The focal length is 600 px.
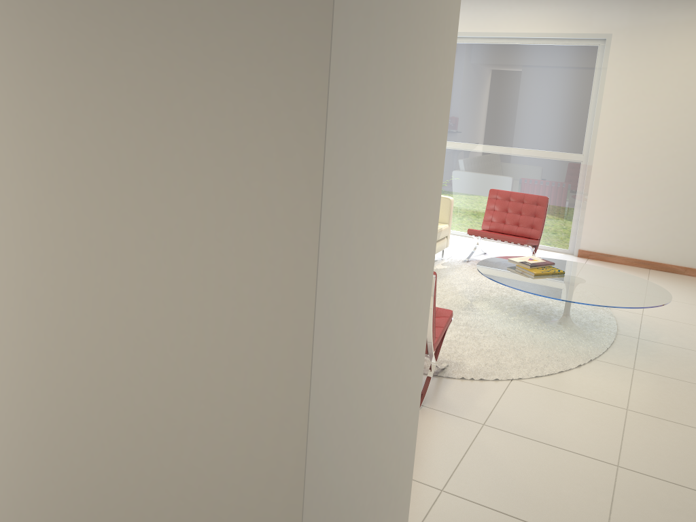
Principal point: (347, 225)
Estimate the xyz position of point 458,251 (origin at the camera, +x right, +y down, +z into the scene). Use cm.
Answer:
(137, 32, 746)

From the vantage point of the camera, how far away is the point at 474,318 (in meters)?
5.06

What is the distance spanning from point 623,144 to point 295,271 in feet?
22.2

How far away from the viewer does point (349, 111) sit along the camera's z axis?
4.56ft

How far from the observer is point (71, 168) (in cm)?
172

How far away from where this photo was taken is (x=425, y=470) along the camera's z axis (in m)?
2.93

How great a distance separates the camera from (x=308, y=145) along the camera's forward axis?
4.39 feet

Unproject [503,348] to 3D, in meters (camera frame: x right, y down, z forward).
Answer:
(1.15, 0.91, 4.47)

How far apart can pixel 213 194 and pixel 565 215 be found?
22.7 ft

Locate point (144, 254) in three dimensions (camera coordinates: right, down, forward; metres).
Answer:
(-0.55, 0.08, 1.63)

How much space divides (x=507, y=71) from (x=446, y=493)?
6139mm

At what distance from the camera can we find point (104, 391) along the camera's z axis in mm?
1798

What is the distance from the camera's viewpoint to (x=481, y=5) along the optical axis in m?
7.70

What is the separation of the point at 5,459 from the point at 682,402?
3763 millimetres

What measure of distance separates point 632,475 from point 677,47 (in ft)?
17.9

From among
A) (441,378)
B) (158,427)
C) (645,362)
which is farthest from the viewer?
(645,362)

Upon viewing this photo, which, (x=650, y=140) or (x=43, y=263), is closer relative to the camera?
(x=43, y=263)

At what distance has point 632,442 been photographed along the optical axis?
331 centimetres

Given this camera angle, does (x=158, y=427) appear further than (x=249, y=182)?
Yes

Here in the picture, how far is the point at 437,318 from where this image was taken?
3938 millimetres

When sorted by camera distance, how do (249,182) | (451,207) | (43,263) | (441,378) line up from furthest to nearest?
(451,207), (441,378), (43,263), (249,182)

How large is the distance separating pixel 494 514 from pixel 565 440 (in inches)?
33.2

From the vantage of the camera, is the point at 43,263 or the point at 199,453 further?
the point at 43,263
